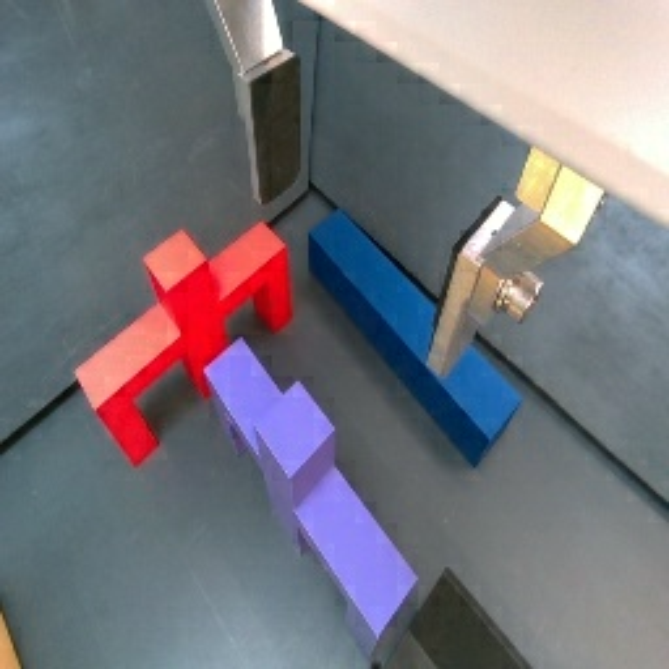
In camera coordinates, the spot at (246, 599) has a depth of 0.265 metres.
The picture puts the spot at (638, 529) at a depth of 0.284 metres.
The direct distance between the spot at (654, 283) and the spot at (131, 192) works out to 0.407 metres.
The camera is separated from the spot at (654, 283) by 0.286 metres.
When the spot at (440, 618) and the spot at (40, 390) are compared by distance to the camera, the closer is the spot at (440, 618).
Relative to the camera, the spot at (212, 197) sits at a depth of 0.386 metres.
The spot at (131, 192) has a depth from the camera of 0.347 metres.
The vector from the spot at (440, 618) to the spot at (212, 197) has a length of 0.319 metres.
